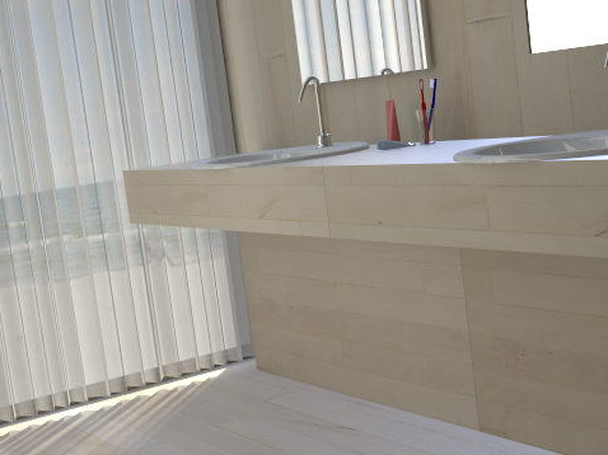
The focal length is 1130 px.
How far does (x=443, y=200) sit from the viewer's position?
234cm

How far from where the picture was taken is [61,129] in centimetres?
370

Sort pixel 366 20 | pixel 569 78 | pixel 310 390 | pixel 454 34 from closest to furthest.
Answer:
pixel 569 78
pixel 454 34
pixel 366 20
pixel 310 390

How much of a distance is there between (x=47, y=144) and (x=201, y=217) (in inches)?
26.5

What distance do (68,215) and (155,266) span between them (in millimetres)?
361

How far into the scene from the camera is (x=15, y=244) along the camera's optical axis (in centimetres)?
366

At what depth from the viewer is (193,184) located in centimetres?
331

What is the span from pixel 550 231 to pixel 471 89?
39.1 inches

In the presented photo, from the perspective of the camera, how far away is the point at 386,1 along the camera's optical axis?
10.6 feet

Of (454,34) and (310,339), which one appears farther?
(310,339)

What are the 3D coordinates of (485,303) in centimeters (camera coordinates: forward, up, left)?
(290, -20, -47)

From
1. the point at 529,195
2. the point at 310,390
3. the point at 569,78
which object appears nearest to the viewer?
the point at 529,195

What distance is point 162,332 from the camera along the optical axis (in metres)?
3.95

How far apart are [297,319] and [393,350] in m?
0.53

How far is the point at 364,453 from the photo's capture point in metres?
2.96

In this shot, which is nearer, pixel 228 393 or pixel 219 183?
pixel 219 183

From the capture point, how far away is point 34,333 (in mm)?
3678

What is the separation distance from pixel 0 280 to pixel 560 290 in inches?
73.0

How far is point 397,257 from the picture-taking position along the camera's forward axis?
3.19m

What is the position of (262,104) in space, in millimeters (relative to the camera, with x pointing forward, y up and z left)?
(3949, 429, 144)

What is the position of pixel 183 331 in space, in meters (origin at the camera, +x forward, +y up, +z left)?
(3.97, -0.36, 0.42)

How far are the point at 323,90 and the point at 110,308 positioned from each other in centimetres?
102
